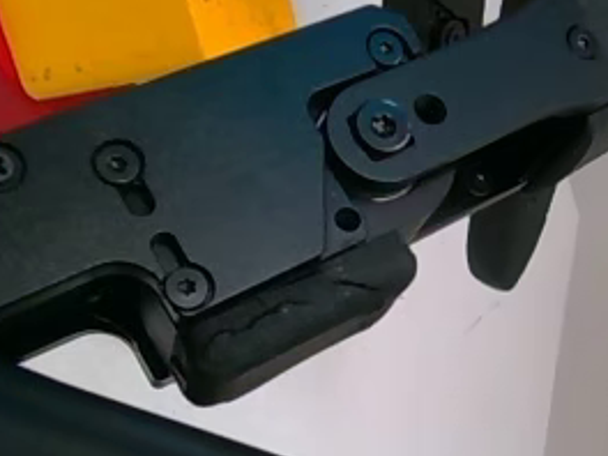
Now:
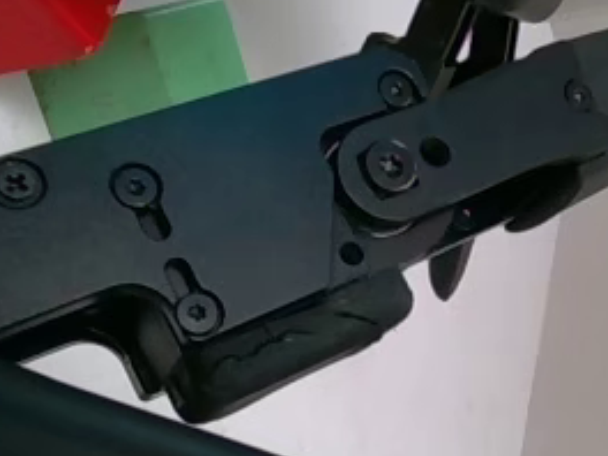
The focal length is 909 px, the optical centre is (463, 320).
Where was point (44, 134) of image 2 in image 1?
hidden
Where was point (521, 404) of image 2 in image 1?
out of view
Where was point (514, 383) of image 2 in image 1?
out of view
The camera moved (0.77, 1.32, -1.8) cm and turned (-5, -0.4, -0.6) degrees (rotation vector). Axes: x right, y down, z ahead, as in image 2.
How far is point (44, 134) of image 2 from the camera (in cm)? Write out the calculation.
Match in image 1: hidden, so can't triangulate
Estimated depth ~ 29.4 cm
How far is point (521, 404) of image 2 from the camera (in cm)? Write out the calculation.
Match in image 1: out of view, so can't triangulate
Estimated depth ~ 79.8 cm
